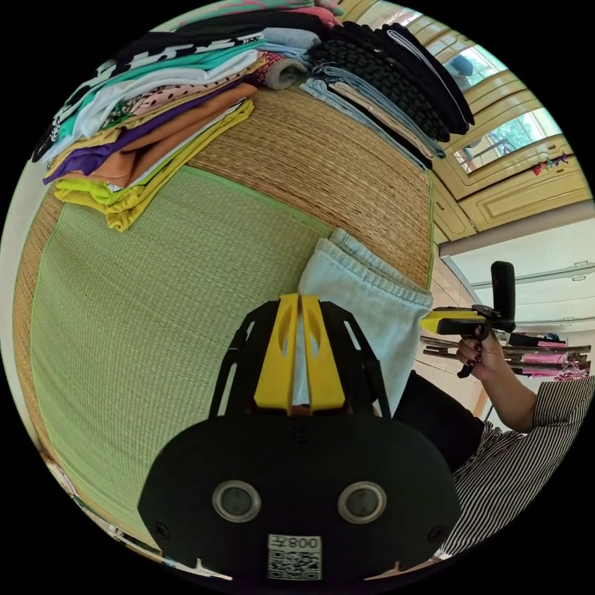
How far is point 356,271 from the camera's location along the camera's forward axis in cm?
25.4

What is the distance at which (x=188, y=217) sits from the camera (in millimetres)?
207

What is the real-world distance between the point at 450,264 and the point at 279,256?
1.85 meters

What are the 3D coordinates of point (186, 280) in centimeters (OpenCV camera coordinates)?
(-15.4, -2.9, 20.5)

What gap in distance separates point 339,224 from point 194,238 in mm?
227

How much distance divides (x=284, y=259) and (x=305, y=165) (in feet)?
0.64

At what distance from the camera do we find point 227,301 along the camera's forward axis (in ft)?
0.72

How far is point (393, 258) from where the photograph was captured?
29.8 cm

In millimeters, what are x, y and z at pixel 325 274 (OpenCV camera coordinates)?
(34, -39, 249)

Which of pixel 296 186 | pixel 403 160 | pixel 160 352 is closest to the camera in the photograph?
pixel 160 352

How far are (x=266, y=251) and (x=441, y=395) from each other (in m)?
0.42

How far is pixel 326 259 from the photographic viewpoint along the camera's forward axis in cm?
24.6

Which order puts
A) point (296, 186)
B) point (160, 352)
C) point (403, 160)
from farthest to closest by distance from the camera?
point (403, 160) > point (296, 186) > point (160, 352)

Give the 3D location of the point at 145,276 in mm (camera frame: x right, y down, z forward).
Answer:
(-220, -36, 186)

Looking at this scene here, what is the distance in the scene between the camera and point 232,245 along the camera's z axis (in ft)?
0.73

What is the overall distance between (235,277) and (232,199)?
0.12 meters

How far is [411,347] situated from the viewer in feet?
0.86

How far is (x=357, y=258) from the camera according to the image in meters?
0.26

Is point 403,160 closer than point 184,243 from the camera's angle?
No

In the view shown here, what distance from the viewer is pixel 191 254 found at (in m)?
0.21

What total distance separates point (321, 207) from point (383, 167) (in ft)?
0.80

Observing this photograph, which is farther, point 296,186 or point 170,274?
point 296,186

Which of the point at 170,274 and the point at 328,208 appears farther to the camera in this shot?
the point at 328,208
